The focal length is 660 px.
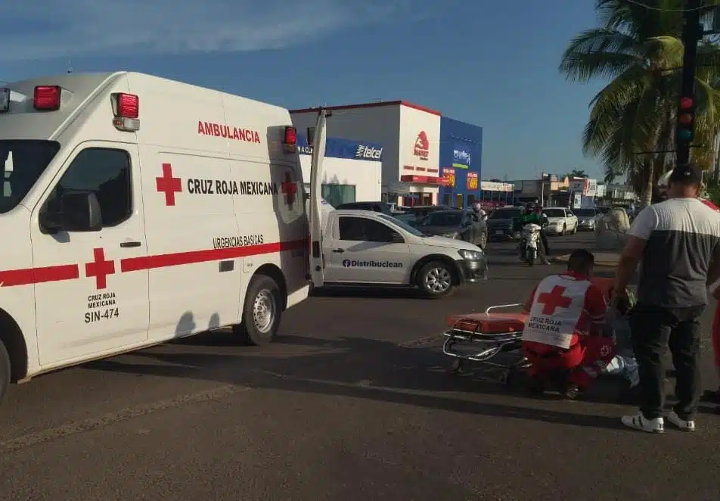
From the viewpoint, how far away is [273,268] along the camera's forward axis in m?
8.02

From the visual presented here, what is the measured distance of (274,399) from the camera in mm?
5754

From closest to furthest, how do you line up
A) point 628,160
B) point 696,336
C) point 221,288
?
point 696,336 → point 221,288 → point 628,160

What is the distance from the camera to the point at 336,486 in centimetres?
400

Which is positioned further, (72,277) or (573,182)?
(573,182)

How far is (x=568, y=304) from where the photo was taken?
219 inches

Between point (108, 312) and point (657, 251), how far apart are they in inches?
173

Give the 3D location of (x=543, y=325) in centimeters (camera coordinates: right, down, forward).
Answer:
(155, 63, 563)

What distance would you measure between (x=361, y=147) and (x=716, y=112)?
792 inches

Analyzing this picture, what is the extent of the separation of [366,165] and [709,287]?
31496 mm

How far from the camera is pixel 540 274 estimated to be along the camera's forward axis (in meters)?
16.0

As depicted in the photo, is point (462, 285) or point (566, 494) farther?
point (462, 285)

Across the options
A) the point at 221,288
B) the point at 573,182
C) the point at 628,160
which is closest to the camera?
the point at 221,288

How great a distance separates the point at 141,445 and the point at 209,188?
304 centimetres

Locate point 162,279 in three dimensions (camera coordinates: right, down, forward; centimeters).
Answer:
(-184, 27, 618)

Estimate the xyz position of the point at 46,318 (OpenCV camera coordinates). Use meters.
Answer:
(-2.41, 0.53, 5.10)

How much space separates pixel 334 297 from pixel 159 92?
6.54 meters

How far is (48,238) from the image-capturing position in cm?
509

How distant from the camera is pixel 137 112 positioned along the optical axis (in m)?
5.98

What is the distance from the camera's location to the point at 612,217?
22219 millimetres

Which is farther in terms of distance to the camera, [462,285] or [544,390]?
[462,285]

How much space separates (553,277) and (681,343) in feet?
4.01

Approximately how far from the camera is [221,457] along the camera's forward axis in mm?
4422
